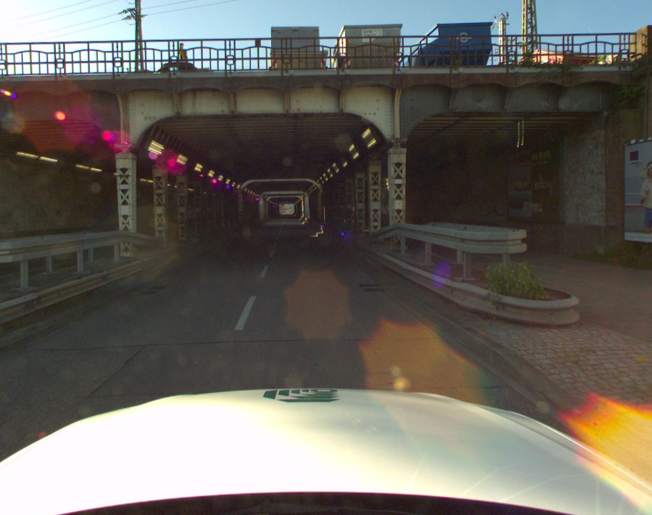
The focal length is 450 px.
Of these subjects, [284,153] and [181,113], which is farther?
[284,153]

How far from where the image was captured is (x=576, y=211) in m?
15.2

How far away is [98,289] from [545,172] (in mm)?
14835

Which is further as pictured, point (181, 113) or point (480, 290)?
point (181, 113)

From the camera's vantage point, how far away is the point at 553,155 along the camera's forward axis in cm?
1593

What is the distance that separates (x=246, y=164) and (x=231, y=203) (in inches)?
422

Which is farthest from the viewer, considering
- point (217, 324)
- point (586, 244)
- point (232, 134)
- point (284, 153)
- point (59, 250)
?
point (284, 153)

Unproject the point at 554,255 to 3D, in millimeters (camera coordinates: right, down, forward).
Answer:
(7267, -102, 15256)

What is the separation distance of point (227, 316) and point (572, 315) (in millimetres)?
4952

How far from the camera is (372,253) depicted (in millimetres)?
14697

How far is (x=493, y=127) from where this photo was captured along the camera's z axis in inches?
636

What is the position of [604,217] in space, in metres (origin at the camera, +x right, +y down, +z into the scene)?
(8.13, -1.22, 13.98)

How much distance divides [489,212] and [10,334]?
19620 millimetres

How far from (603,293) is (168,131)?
12896 millimetres

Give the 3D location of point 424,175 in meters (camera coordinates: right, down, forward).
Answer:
(6.53, -5.52, 30.97)

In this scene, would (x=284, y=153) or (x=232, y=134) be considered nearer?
(x=232, y=134)

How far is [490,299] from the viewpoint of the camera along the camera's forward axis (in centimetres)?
637

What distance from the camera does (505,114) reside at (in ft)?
45.0

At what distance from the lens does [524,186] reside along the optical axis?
58.8 ft

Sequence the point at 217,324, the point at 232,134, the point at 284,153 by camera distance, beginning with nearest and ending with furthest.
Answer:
the point at 217,324
the point at 232,134
the point at 284,153

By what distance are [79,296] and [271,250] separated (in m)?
13.0

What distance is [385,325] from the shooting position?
6826mm

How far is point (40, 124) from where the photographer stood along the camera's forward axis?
41.5 feet
